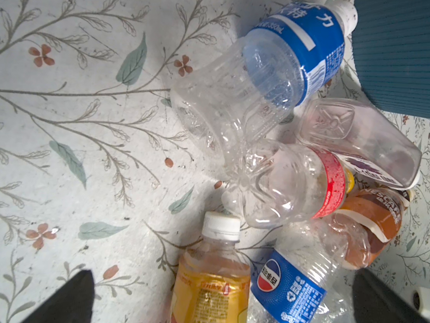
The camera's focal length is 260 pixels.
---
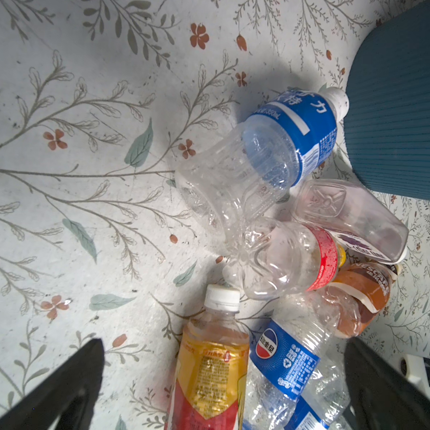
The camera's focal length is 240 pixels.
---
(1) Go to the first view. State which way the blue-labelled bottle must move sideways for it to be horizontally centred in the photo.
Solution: Left
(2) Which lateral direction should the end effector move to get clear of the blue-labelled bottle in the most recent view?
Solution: Left
